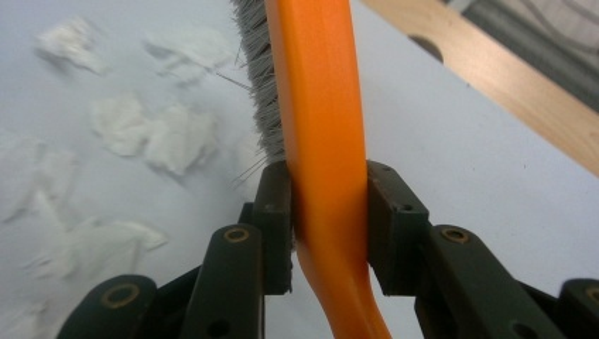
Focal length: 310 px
**Question:** Which has the larger depth value, the spot at pixel (589,154) or the spot at pixel (417,160)?
**Answer:** The spot at pixel (589,154)

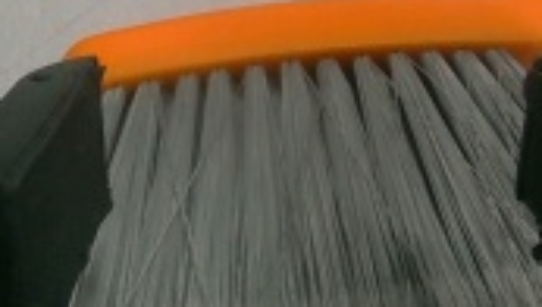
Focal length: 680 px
**Question:** Which has the larger depth value, the spot at pixel (123,220) or the spot at pixel (183,89)?
**Answer:** The spot at pixel (183,89)

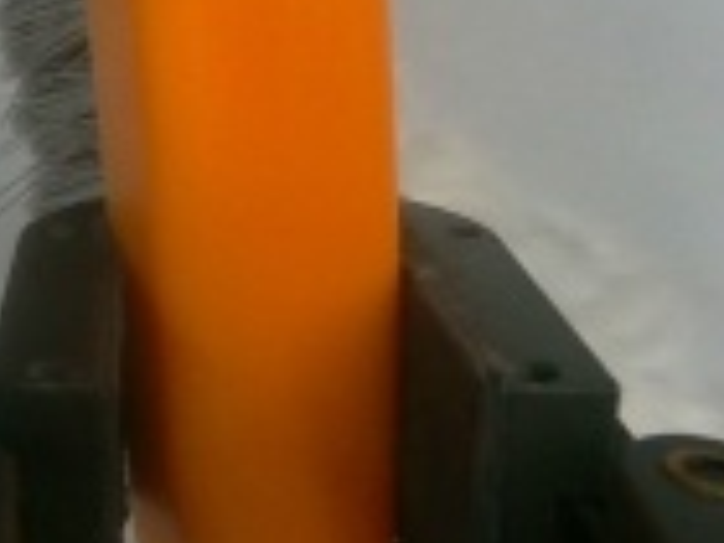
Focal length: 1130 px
**Question:** Which has the larger depth value, the spot at pixel (545,204) or the spot at pixel (411,400)?
**Answer:** The spot at pixel (545,204)

